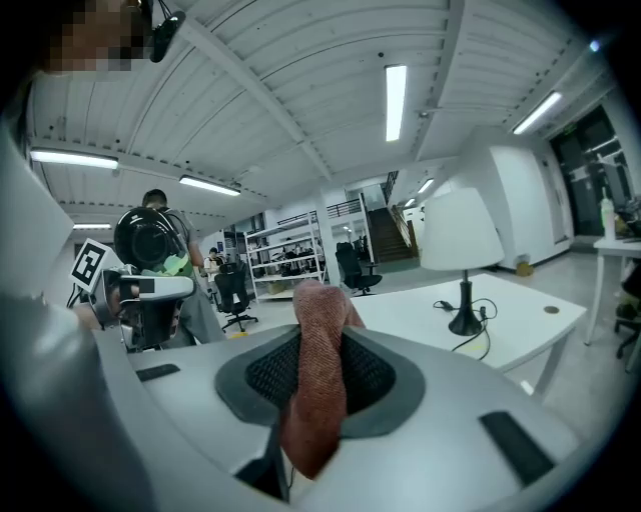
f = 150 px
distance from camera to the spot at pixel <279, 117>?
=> The range from the camera to the spot at pixel <279, 117> is 141.9 centimeters.
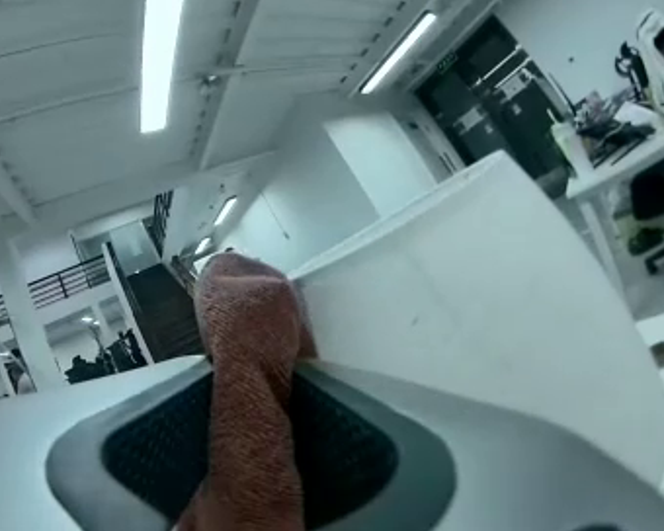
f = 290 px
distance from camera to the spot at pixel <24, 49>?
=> The range from the camera to the spot at pixel <24, 49> is 78.6 centimeters.
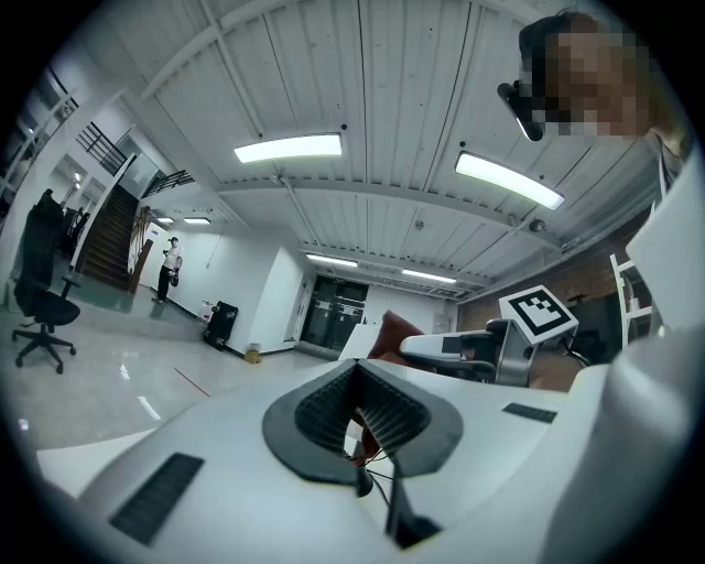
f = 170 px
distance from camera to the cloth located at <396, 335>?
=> The range from the camera to the cloth located at <396, 335> is 20.3 centimeters.
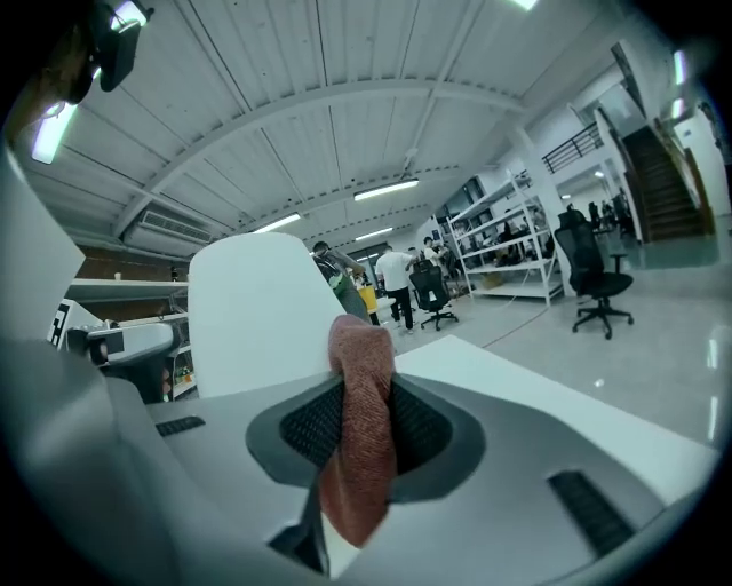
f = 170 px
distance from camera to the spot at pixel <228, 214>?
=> The range from the camera to the spot at pixel <228, 214> is 237.9 centimeters.
